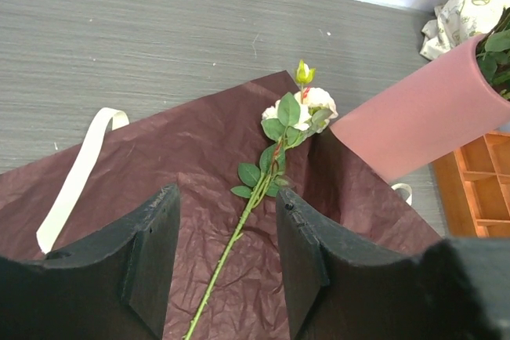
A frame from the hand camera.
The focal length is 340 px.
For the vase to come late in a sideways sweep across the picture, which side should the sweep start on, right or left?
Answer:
left
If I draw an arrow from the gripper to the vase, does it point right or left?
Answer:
right
